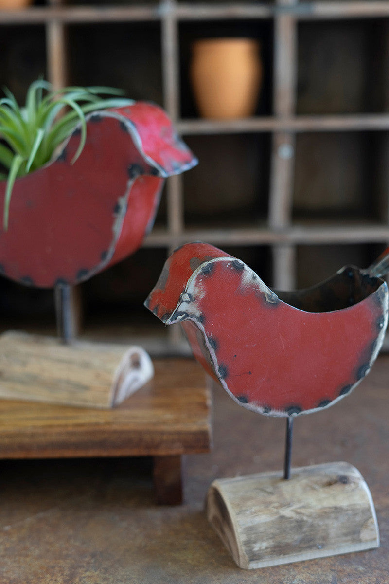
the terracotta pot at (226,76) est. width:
6.6 cm
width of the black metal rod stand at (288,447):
0.4 cm
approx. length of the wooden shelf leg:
3.2 cm
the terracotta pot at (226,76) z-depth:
81.7 cm
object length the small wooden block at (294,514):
9.9 cm
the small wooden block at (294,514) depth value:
52.5 cm
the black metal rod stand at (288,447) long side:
3.9 cm
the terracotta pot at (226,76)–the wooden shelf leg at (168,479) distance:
39.9 cm
